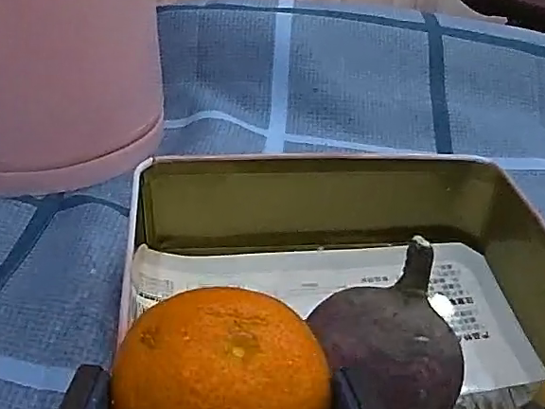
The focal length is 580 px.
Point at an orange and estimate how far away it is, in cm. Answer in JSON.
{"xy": [219, 375], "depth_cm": 10.5}
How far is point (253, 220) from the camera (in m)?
0.240
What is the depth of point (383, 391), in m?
0.144
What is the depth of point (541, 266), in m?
0.191
